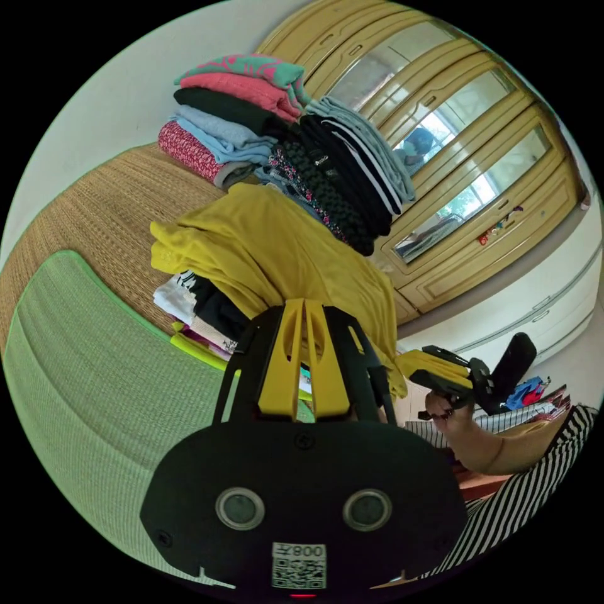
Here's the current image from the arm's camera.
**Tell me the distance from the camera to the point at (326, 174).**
0.431 m.

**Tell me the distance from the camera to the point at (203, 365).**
0.325 m.

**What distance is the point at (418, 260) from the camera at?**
0.983 m.

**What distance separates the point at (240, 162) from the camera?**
0.459 m.

